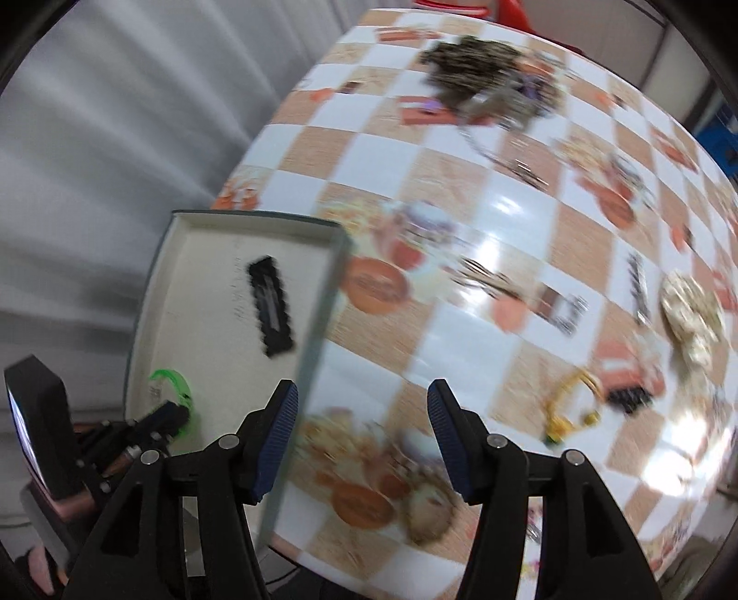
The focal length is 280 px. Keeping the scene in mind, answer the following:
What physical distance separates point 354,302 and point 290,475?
6.11 inches

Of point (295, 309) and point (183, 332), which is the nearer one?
point (295, 309)

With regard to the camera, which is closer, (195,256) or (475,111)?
(475,111)

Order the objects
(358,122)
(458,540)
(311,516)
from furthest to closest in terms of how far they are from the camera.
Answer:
(358,122), (311,516), (458,540)

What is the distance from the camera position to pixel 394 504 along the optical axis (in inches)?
7.25

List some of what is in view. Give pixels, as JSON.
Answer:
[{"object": "bangle", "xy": [178, 381]}]

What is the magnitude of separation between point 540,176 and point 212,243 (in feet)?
1.071

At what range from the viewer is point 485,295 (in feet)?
0.641

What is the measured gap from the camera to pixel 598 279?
17.3cm

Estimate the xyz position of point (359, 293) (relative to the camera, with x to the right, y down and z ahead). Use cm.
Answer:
(-0.1, -1.7, 21.8)

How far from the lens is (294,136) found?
26.1cm

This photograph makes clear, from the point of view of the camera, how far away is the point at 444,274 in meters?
0.205

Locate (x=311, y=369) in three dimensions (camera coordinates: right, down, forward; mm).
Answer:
(-37, 40, 204)

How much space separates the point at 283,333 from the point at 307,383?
0.144 ft

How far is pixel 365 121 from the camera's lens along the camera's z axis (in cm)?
24.3

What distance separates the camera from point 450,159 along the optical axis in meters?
0.216

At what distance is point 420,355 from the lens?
200 mm

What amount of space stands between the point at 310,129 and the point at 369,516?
37.6 cm
